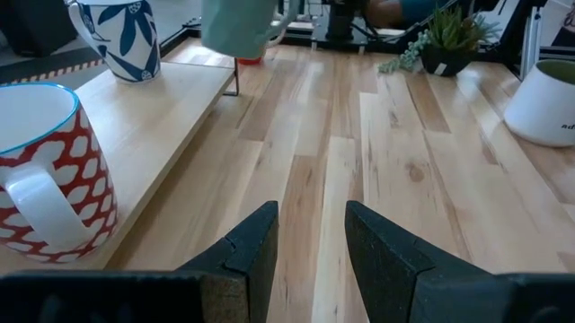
how much to move the arm left or right and up or down so it lines up with the mug seen at <58, 219>
(Unit: inches) Count left and down as positive. -> +5.0, +0.8
Give me the side offset to the white handle seen at <32, 189>, measured from the fingertips. (Unit: inches) Positive means left. -> +5.2
How far must you still advance to be level with the white handle seen at <32, 189> in inches? -> 1.1
tcp to the mug seen at <58, 219> along the approach axis, how far
(Unit: inches) -> 1.2
